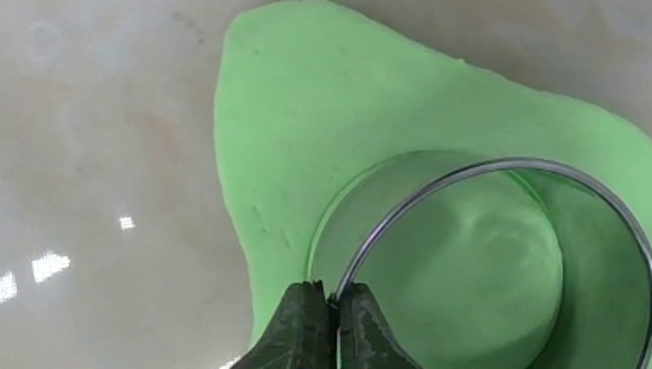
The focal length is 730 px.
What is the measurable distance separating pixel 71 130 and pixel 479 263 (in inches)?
4.77

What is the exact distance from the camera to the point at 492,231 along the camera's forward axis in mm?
159

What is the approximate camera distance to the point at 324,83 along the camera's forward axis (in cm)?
16.0

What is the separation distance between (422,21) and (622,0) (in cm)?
5.7

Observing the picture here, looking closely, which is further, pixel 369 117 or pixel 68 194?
pixel 68 194

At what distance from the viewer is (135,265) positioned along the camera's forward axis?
0.215 m

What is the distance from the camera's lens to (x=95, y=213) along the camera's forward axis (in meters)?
0.213

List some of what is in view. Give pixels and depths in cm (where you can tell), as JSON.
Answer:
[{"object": "steel ring cutter", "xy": [637, 344]}, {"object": "dough", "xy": [364, 108], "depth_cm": 15.9}]

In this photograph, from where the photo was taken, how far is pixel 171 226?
0.700 feet

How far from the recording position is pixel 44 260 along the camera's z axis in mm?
216

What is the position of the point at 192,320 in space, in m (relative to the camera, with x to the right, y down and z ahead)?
(-0.039, 0.041, 0.218)

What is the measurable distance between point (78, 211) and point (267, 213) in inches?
2.92

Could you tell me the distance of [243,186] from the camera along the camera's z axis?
0.551 ft

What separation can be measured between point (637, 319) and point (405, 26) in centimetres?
9.9

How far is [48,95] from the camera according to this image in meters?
0.208

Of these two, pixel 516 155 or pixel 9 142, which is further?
pixel 9 142

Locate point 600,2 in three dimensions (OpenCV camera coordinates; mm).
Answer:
(77, -51, 201)
